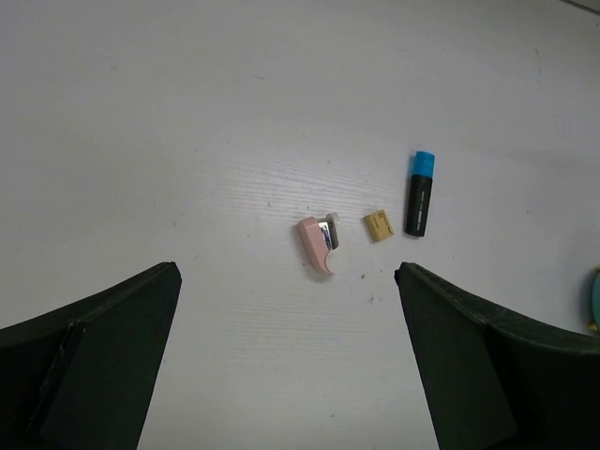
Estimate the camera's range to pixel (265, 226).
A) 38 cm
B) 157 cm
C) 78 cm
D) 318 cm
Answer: A)
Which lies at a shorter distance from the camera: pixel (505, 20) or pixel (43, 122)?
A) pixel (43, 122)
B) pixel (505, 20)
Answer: A)
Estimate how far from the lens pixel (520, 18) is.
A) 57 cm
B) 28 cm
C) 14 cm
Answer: A)
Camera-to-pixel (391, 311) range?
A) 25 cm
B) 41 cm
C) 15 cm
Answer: B)
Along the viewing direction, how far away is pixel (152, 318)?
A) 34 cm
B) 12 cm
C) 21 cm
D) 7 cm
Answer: B)
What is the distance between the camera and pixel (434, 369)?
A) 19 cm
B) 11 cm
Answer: B)
